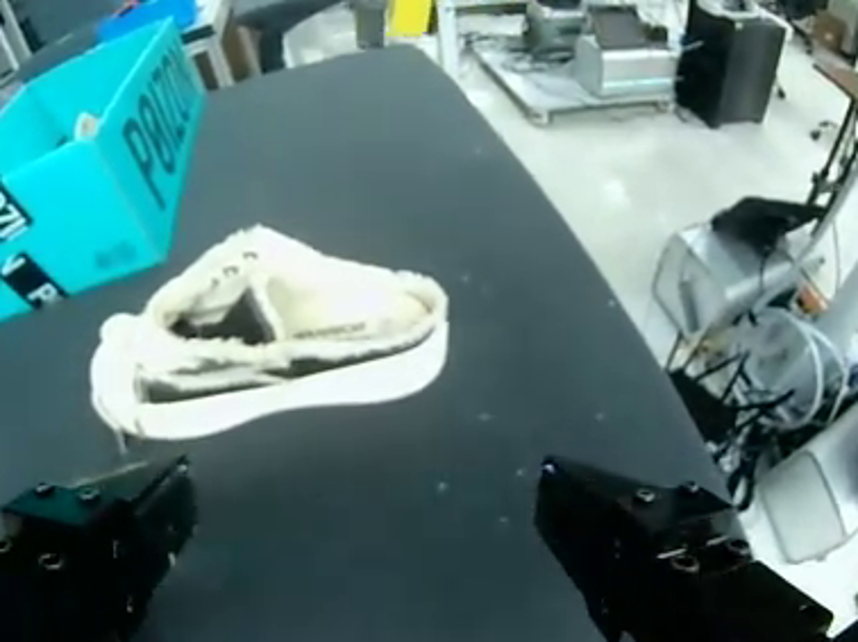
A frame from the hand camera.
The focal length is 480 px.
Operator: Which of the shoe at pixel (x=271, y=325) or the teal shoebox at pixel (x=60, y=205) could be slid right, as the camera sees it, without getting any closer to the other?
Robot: The shoe.
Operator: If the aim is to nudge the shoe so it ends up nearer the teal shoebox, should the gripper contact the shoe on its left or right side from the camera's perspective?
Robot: Right.
